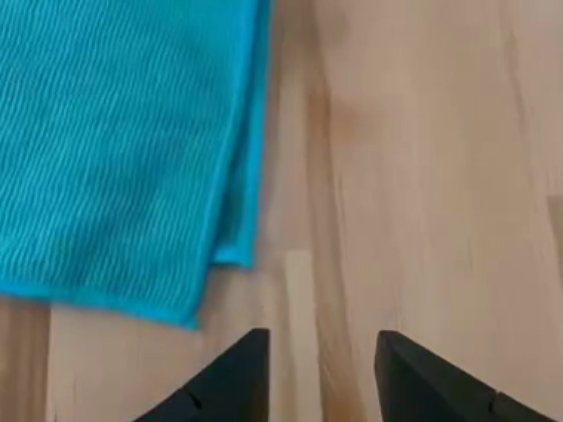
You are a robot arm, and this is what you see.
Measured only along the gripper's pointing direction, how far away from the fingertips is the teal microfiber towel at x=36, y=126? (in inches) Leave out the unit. 2.5
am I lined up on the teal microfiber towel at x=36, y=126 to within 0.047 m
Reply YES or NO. NO
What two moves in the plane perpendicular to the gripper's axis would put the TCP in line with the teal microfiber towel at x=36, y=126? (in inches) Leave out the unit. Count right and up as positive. (-3.6, 1.8)
